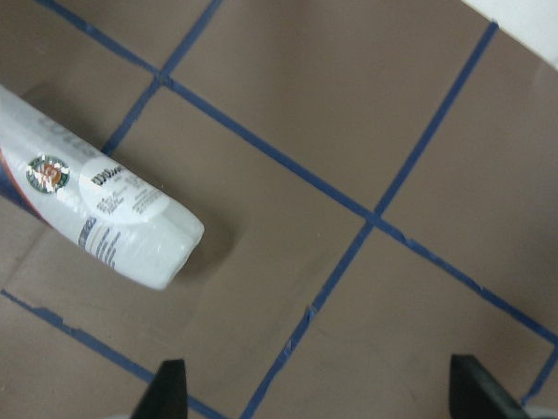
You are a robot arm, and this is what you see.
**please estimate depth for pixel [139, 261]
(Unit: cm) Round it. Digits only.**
36

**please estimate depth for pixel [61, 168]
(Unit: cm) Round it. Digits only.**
35

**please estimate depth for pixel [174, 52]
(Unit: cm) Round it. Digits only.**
42

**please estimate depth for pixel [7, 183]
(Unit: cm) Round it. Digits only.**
36

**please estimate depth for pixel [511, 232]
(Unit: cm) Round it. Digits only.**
45

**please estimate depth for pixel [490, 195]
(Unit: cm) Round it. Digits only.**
44

